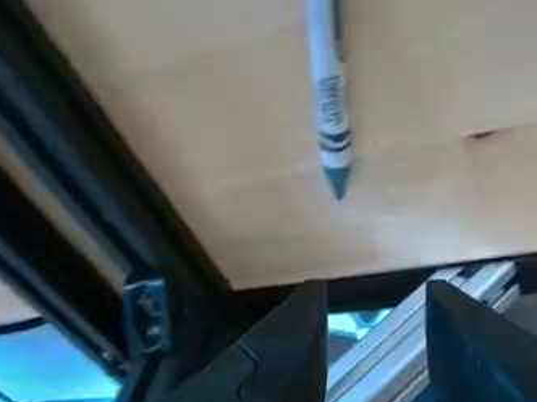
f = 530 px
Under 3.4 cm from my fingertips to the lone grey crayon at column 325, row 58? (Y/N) N
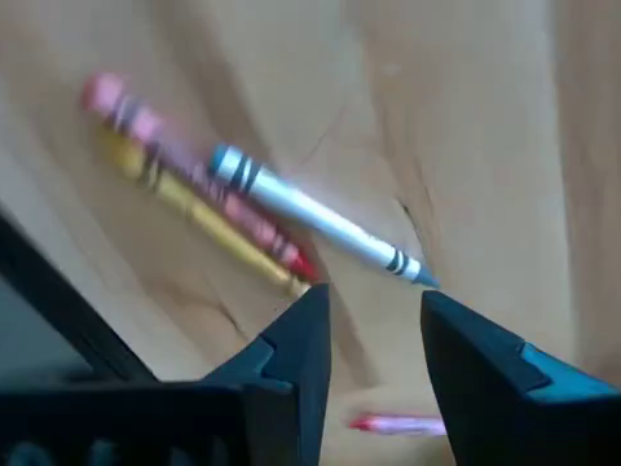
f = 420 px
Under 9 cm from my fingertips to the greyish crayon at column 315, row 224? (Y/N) Y
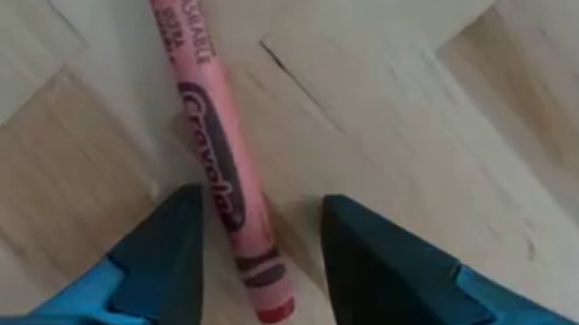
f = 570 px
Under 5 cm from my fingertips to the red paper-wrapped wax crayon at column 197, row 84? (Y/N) Y
